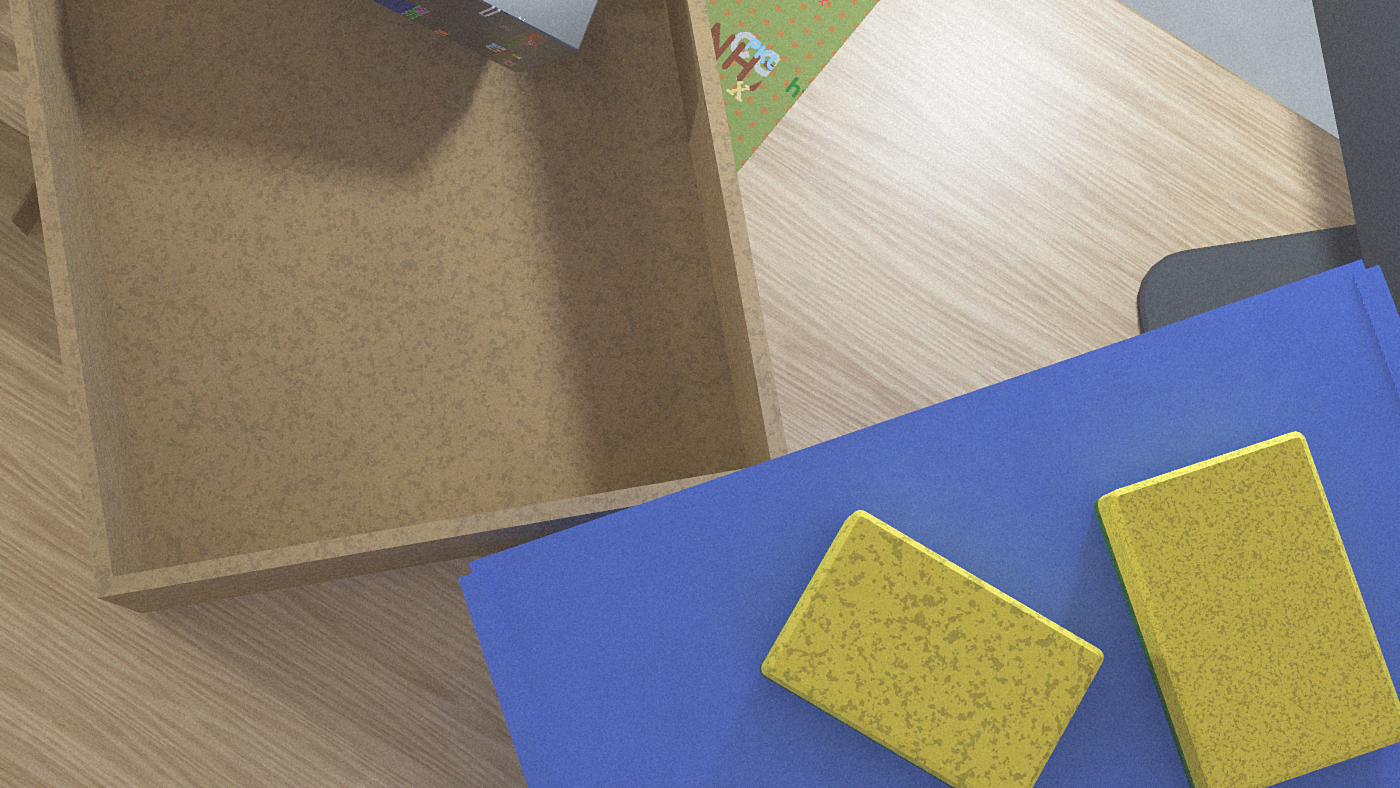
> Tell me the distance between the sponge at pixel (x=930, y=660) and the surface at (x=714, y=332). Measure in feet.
1.6 feet
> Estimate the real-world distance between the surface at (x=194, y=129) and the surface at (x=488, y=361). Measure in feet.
0.6 feet
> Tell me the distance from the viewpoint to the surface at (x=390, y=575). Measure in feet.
4.1 feet
